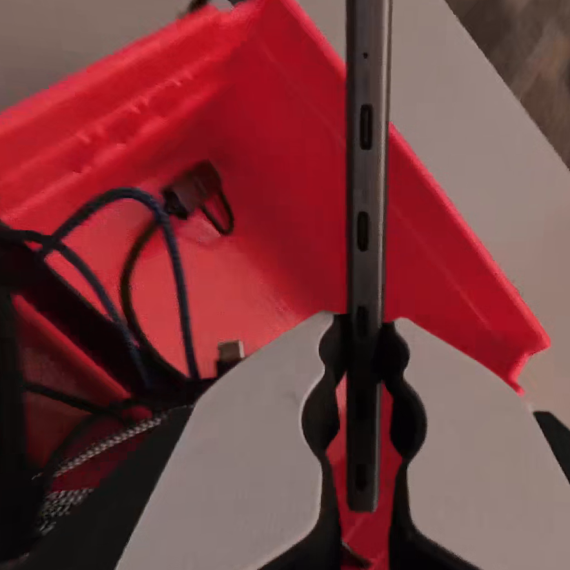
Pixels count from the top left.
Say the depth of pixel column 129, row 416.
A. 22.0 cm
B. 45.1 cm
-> A
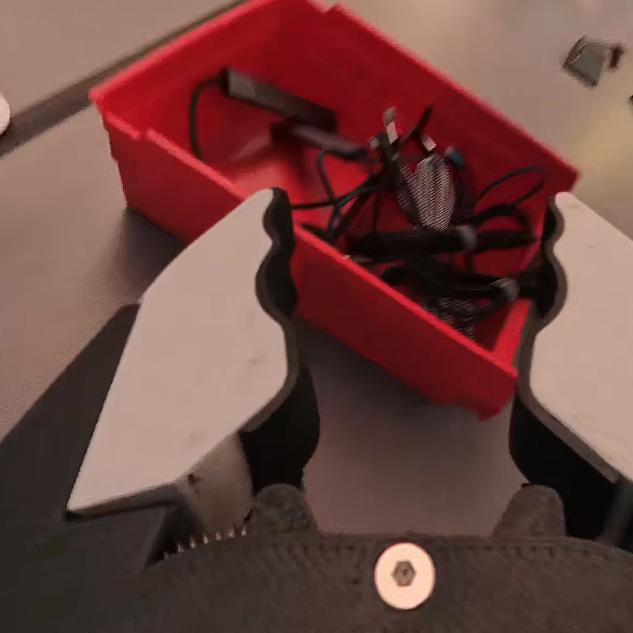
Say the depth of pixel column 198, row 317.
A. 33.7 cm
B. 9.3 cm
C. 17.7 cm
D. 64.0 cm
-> B
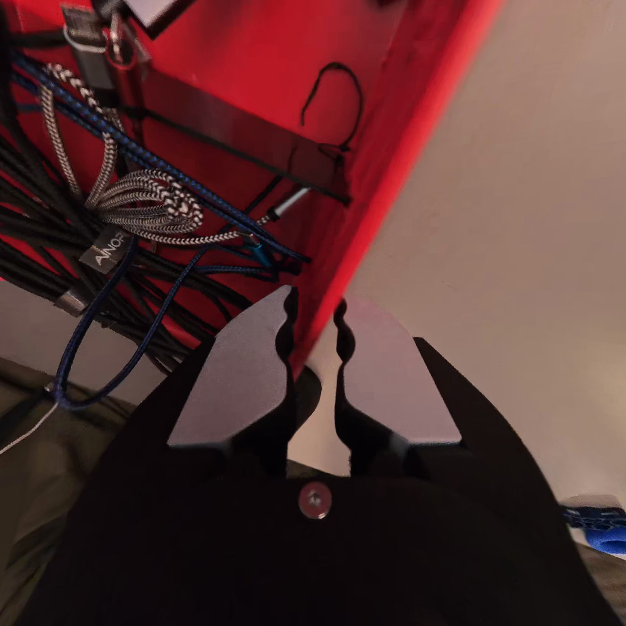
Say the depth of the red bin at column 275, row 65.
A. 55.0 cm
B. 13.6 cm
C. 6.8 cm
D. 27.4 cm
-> B
